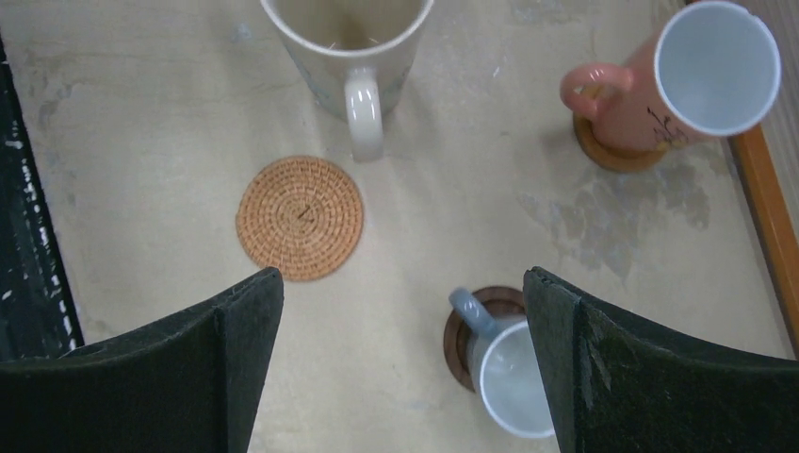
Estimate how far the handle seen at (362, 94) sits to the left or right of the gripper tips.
2.2 centimeters to the left.
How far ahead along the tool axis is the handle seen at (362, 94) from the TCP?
10.7 centimeters.
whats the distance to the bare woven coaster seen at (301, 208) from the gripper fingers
19.6 centimeters.
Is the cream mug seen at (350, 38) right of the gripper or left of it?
Left.
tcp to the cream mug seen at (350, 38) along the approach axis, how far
24.9 centimeters.
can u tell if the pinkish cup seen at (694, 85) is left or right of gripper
Right.
